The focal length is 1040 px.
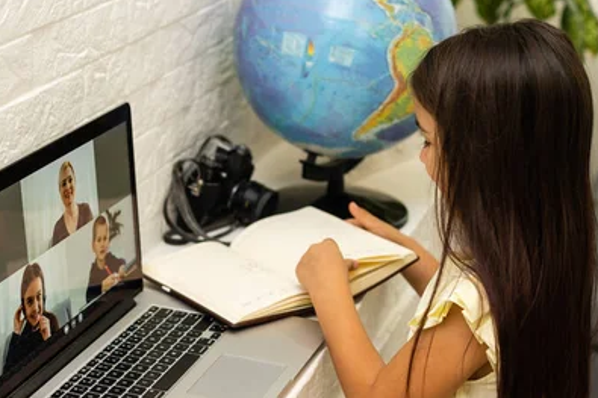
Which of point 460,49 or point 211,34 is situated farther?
point 211,34

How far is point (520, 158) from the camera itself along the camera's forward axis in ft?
3.60

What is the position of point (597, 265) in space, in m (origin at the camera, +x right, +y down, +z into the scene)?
(0.35, 0.08, 1.23)

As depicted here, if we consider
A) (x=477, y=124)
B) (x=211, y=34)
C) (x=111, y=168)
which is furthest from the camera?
(x=211, y=34)

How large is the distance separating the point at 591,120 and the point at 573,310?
208mm

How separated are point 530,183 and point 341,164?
0.60 metres

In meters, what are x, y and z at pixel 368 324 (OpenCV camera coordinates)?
(0.10, 0.18, 1.49)

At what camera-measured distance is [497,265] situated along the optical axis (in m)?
1.11

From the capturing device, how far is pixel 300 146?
1614mm

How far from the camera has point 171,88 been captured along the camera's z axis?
1.56 m

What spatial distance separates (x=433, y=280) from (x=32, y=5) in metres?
0.57

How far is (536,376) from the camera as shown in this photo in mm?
1129

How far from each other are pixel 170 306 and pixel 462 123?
0.49 meters

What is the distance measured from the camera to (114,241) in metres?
1.32

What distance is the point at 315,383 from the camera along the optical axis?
127 cm

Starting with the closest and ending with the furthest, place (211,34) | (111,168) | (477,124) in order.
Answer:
(477,124) < (111,168) < (211,34)

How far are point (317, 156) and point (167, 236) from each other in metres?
0.29

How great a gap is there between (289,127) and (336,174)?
6.0 inches

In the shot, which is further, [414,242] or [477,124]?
[414,242]

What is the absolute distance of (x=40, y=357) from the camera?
3.84ft

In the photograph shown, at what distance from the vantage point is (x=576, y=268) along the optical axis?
115 cm

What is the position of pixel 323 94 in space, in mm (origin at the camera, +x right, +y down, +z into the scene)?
(35, -149, 1499)
